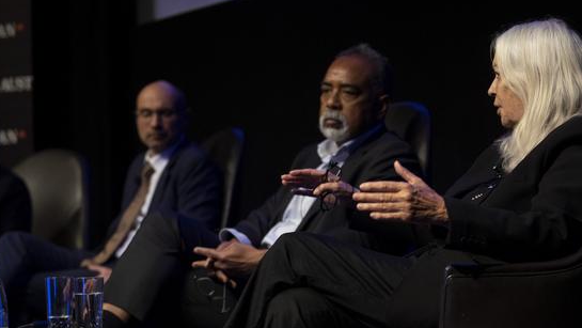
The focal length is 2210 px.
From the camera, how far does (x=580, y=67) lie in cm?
534

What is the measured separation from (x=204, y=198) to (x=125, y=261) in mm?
1911

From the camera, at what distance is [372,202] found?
4.76m

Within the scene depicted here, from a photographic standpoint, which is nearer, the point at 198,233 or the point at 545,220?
the point at 545,220

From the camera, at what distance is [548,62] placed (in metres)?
5.38

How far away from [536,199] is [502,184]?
13.5 inches

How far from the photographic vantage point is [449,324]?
15.4 ft

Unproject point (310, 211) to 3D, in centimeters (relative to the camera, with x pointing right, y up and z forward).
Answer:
(6, -15, 717)

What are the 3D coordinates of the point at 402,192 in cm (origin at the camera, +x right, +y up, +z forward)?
(24, -6, 472)

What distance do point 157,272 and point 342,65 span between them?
1.30m

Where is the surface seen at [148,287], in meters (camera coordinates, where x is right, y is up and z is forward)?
(-0.42, -0.37, 6.60)

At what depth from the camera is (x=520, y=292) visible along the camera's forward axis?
4617mm

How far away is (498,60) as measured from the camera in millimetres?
5631

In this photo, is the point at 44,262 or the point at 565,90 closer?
the point at 565,90

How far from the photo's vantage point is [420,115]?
24.7ft

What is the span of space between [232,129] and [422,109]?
1567mm

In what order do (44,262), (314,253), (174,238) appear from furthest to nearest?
(44,262)
(174,238)
(314,253)

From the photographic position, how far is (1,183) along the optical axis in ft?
32.3

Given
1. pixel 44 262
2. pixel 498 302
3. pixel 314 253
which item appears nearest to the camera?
pixel 498 302

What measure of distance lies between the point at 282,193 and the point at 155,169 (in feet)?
5.32

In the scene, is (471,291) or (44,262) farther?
(44,262)

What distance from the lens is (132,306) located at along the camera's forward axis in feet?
21.5

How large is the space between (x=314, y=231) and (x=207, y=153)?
7.03 feet
